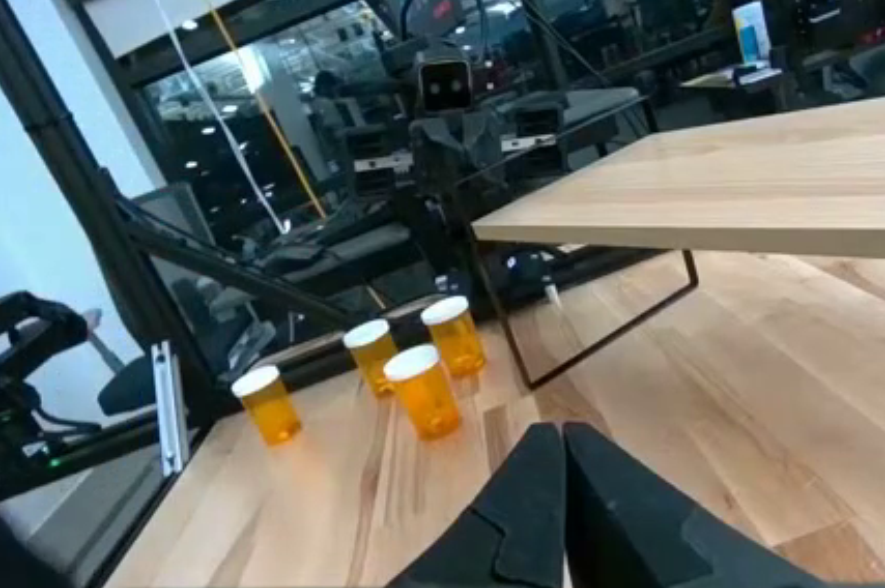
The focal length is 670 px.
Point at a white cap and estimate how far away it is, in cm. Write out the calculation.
Pixel: (415, 361)
Edges: (385, 376), (435, 351)
Size in pixels = sqrt((435 - 385)^2 + (376 - 351)^2) = 56 px
Real size: about 4.4 cm
Distance from the camera = focal length * real size / size in pixels = 670 * 4.4 / 56 = 52.6 cm
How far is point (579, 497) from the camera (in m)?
0.085
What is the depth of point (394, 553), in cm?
41.5
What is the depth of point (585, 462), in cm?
8.7
